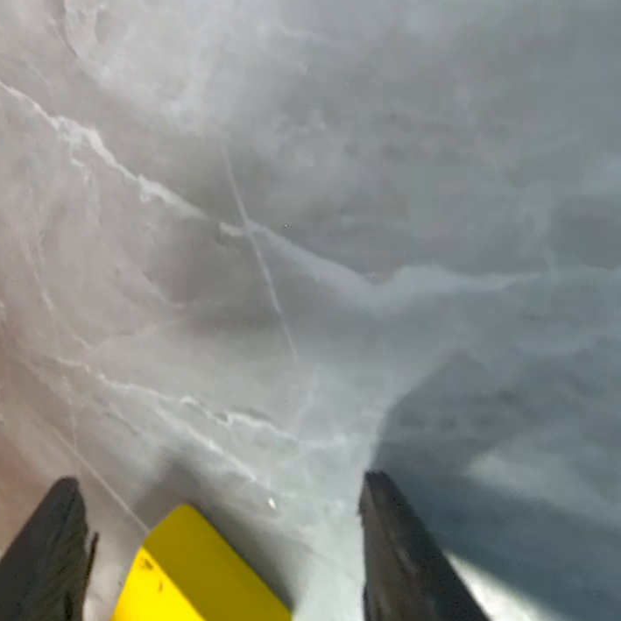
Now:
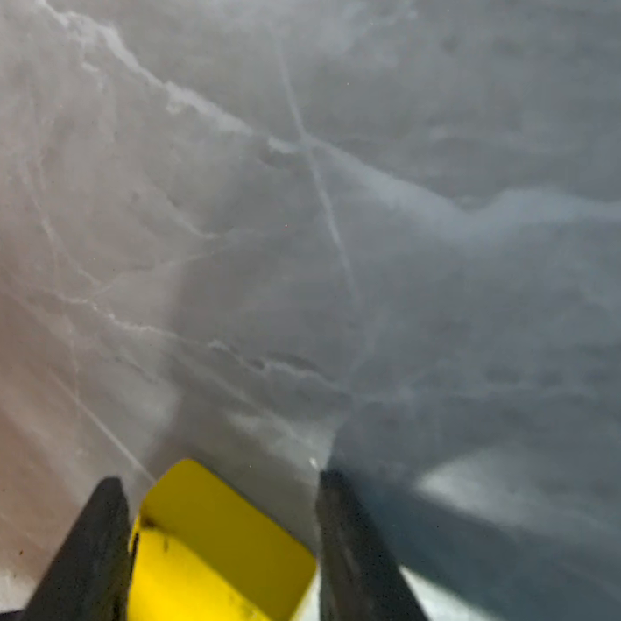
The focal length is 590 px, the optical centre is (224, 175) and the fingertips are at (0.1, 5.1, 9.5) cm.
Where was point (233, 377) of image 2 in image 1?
[203, 428]
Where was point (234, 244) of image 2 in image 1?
[197, 312]
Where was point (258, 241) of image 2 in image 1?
[216, 309]
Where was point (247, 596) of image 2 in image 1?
out of view
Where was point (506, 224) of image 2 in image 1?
[405, 294]
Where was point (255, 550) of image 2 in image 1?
[232, 591]
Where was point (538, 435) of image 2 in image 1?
[443, 473]
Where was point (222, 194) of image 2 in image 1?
[186, 269]
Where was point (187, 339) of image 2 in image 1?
[164, 395]
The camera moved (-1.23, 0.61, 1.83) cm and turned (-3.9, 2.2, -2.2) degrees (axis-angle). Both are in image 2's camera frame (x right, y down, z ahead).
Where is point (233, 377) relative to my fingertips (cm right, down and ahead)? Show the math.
In image 1: (203, 428)
Lens distortion: small
Without the rotation = (203, 428) rotated by (3.9, -2.2, 2.2) degrees = (172, 381)
Disparity in x = 172 - 233 = -61 px
Pixels from centre = 172 - 224 = -52 px
Depth = (focal length · move right - pixels from centre · move ahead) / disparity = (590 · (-1.23) - (-52) · 1.83) / (-61) = (-725.7 - (-95.16)) / (-61) = -630.54 / (-61) = 10.3 cm
Right of the camera ≈ 0.2 cm
Down from the camera ≈ 3.3 cm
From the fingertips = (right, down, depth) - fingertips = (0.2, 3.3, 10.3) - (0.1, 5.1, 9.5) = (0.1, -1.8, 0.8) cm
Between the fingers? maybe
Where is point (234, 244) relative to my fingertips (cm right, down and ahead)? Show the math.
In image 1: (197, 312)
Lens distortion: small
Without the rotation = (197, 312) rotated by (3.9, -2.2, 2.2) degrees = (170, 269)
Disparity in x = 170 - 234 = -64 px
Pixels from centre = 170 - 224 = -54 px
Depth = (focal length · move right - pixels from centre · move ahead) / disparity = (590 · (-1.23) - (-54) · 1.83) / (-64) = (-725.7 - (-98.82)) / (-64) = -626.88 / (-64) = 9.8 cm
Right of the camera = (x - centre x) · depth / focal length = (234 - 224) · 9.8 / 590 = 0.2 cm
Down from the camera = (y - centre y) · depth / focal length = (244 - 175) · 9.8 / 590 = 1.1 cm
From the fingertips = (right, down, depth) - fingertips = (0.2, 1.1, 9.8) - (0.1, 5.1, 9.5) = (0.1, -4.0, 0.3) cm
Between the fingers? no
